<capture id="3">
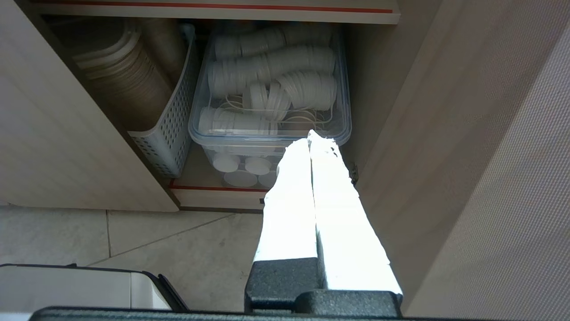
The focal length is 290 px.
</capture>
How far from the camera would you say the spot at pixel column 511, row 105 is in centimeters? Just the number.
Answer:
20.3
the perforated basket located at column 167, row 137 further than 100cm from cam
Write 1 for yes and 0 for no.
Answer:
0
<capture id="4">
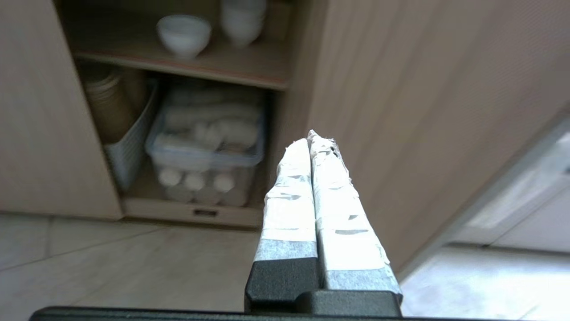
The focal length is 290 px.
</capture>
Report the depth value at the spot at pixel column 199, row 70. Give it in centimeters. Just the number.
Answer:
67.6
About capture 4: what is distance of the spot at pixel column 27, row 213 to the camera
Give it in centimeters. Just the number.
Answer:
86.1
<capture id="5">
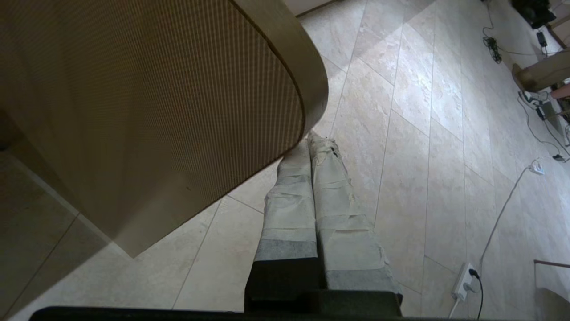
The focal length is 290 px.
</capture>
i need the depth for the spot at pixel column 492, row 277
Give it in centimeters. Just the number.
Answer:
140.4
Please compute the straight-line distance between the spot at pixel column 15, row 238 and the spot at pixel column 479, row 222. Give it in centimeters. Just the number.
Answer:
187.4
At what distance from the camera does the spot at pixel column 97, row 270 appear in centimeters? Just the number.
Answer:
76.5
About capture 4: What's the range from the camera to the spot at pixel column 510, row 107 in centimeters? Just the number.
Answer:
14.2
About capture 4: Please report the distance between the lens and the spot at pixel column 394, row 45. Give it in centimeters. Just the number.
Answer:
24.3
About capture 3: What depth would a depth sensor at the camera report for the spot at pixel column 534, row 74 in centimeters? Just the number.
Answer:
18.4
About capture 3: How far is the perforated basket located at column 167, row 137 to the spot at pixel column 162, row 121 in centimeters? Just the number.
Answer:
4.9
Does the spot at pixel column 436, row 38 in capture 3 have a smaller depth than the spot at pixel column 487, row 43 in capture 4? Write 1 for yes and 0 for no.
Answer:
0
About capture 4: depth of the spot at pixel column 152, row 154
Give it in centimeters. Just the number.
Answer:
75.0
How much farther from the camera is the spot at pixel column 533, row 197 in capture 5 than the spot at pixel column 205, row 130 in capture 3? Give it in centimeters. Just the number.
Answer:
133.0
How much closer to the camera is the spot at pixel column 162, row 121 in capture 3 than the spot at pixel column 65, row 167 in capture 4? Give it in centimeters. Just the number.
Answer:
10.8
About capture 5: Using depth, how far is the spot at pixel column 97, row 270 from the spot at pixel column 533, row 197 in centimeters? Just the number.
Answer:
240.9
